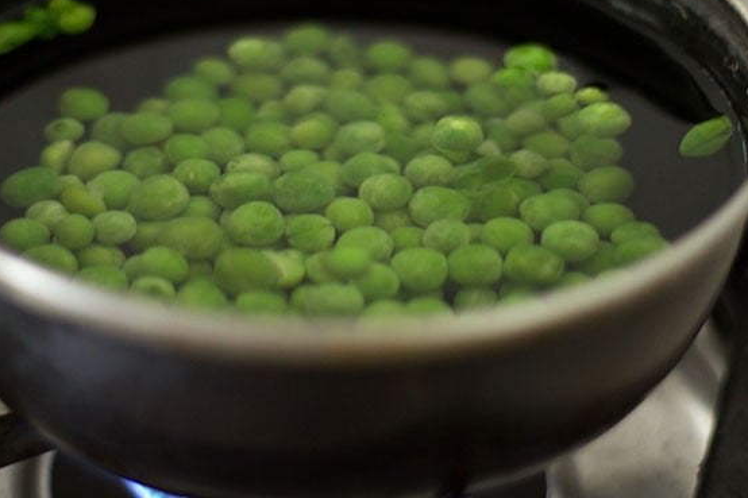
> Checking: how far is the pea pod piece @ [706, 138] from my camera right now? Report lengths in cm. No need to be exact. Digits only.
30
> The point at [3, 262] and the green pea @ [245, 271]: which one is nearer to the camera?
point at [3, 262]
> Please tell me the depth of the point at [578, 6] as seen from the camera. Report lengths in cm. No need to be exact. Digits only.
33
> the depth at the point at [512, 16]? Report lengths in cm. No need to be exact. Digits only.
33
